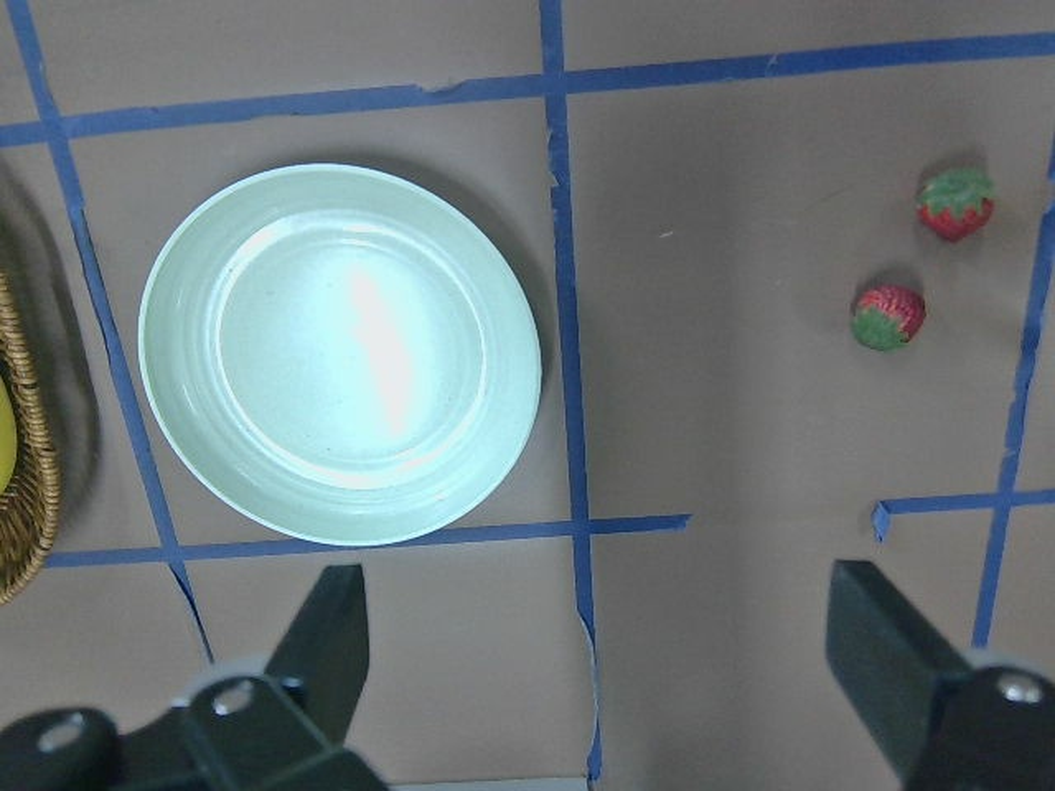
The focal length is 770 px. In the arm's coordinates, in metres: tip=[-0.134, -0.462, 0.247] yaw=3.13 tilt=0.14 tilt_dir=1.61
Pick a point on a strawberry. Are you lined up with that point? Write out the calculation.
Strawberry: pixel (953, 206)
Going straight down, the gripper lands at: (569, 302)
Error right in the picture ~ 0.173 m
Error up in the picture ~ 0.048 m
Picture right, in the arm's axes = (cos(yaw), sin(yaw)) = (cos(3.13), sin(3.13)) = (-1.000, 0.012)
Picture up, in the arm's axes = (-sin(yaw), cos(yaw)) = (-0.012, -1.000)
Move = error right * picture right + error up * picture up = 0.173 * (-1.000, 0.012) + 0.048 * (-0.012, -1.000) = (-0.174, -0.046) m
New position = tip + move = (-0.134, -0.462) + (-0.174, -0.046) = (-0.308, -0.508) m
Length of the move = sqrt((-0.174)**2 + (-0.046)**2) = 0.180 m
Lined up (within 0.02 m)? 0.180 >= 0.02, so no
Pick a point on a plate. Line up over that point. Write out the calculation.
Plate: pixel (342, 369)
Going straight down, the gripper lands at: (569, 302)
Error right in the picture ~ -0.118 m
Error up in the picture ~ -0.032 m
Picture right, in the arm's axes = (cos(yaw), sin(yaw)) = (cos(3.13), sin(3.13)) = (-1.000, 0.012)
Picture up, in the arm's axes = (-sin(yaw), cos(yaw)) = (-0.012, -1.000)
Move = error right * picture right + error up * picture up = -0.118 * (-1.000, 0.012) + (-0.032) * (-0.012, -1.000) = (0.118, 0.031) m
New position = tip + move = (-0.134, -0.462) + (0.118, 0.031) = (-0.016, -0.431) m
Length of the move = sqrt(0.118**2 + 0.031**2) = 0.122 m
Already lined up (within 0.02 m)? 0.122 >= 0.02, so no
